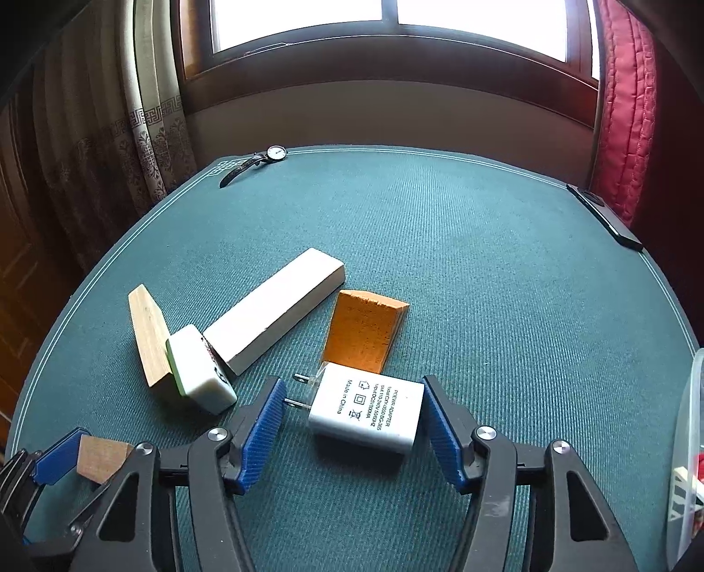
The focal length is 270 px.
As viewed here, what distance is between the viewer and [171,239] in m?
0.242

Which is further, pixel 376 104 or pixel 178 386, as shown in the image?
pixel 376 104

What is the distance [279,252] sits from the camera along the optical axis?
0.203 meters

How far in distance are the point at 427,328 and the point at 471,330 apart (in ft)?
0.087

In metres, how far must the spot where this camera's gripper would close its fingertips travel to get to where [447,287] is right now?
0.089

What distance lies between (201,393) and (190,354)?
0.020 m

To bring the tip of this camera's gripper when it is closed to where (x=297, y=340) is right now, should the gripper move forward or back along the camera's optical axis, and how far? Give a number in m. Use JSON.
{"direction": "forward", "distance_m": 0.019}

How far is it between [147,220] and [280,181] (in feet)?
0.690

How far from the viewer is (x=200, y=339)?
12.0cm

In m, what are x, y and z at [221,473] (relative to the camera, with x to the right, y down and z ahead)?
(-0.037, 0.046, 0.060)

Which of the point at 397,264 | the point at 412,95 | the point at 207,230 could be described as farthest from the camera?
the point at 412,95

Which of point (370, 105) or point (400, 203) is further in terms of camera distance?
point (370, 105)

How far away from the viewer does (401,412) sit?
0.098m

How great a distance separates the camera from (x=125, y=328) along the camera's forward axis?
0.161 meters

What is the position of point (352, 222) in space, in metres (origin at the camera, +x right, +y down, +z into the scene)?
(0.000, -0.075, 0.224)

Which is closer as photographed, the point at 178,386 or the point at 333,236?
the point at 178,386

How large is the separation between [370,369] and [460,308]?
0.072 m

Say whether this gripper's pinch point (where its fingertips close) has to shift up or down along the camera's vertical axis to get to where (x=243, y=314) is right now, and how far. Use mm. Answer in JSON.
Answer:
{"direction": "up", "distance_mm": 34}

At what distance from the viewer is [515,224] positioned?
223mm

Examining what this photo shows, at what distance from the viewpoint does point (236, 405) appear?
0.124 meters

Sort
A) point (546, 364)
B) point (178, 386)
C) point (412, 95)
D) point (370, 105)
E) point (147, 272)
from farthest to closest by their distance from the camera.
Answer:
point (370, 105) > point (412, 95) > point (147, 272) > point (546, 364) > point (178, 386)

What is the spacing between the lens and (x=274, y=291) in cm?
15.1

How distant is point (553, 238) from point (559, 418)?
188 millimetres

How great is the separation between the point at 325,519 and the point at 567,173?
0.738 metres

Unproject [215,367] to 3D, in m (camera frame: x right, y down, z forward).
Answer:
(-0.065, 0.028, 0.116)

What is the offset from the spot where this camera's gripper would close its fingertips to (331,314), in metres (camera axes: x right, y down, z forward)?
(-0.014, -0.034, 0.030)

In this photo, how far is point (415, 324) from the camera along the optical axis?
152 mm
